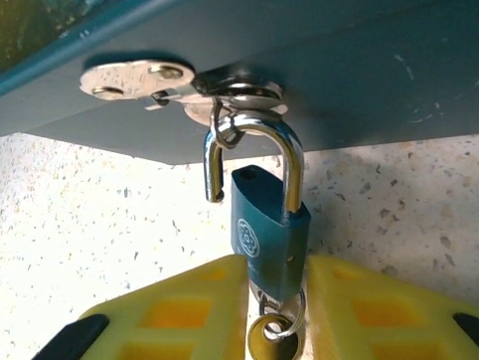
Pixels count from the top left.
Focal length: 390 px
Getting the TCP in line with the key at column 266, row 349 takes 0 cm to the left and 2 cm down.
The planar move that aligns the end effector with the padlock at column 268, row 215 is 0 cm to the left and 2 cm up.
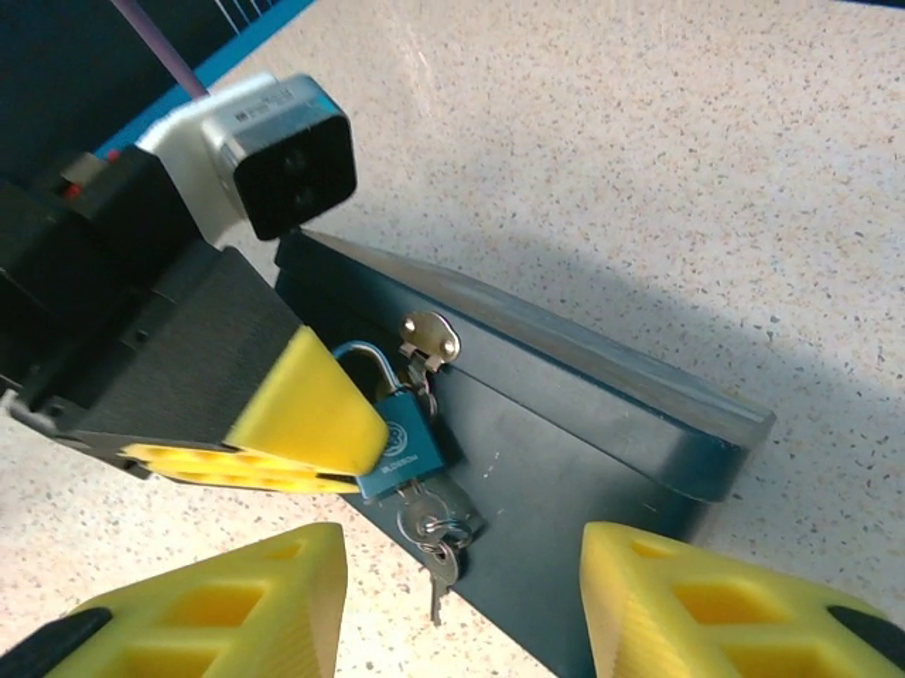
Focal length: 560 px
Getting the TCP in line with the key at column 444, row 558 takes 0 cm to the left and 5 cm down.
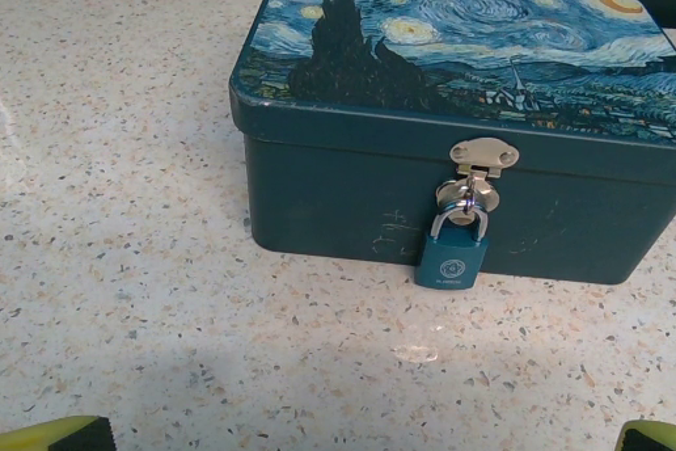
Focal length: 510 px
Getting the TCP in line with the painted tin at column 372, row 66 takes 0 cm to the right and 5 cm up.
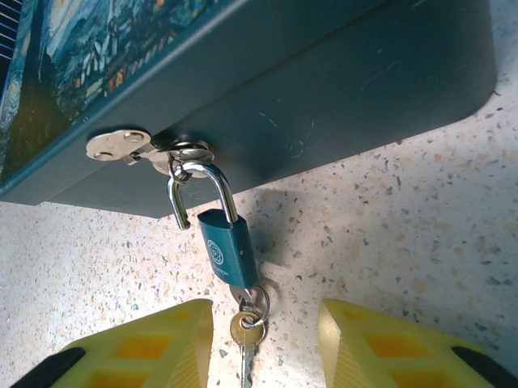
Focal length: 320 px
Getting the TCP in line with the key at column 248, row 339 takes 1 cm to the left and 3 cm down.
